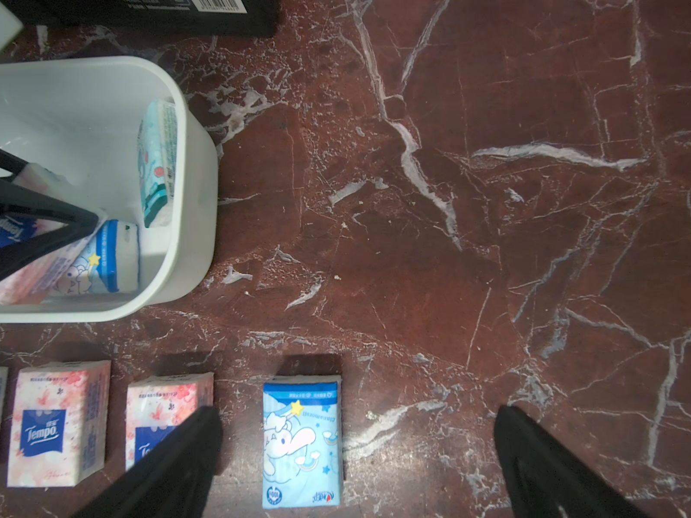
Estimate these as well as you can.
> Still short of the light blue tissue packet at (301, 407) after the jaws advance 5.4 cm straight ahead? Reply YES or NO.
YES.
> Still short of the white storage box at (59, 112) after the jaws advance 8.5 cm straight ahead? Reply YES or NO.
YES.
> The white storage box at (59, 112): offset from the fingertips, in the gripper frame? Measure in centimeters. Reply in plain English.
Using the gripper's own axes, the move from the fingertips to the white storage box at (59, 112) is 24 cm left, 8 cm up and 20 cm forward.
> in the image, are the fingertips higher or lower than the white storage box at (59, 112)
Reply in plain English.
The fingertips are lower in the image.
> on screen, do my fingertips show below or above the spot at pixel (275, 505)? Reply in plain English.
The fingertips appear above the spot at pixel (275, 505) in the photo.
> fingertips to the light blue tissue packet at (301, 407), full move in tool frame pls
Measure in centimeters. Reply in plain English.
The hand-frame displacement from the fingertips to the light blue tissue packet at (301, 407) is 4 cm left, 9 cm down and 7 cm forward.
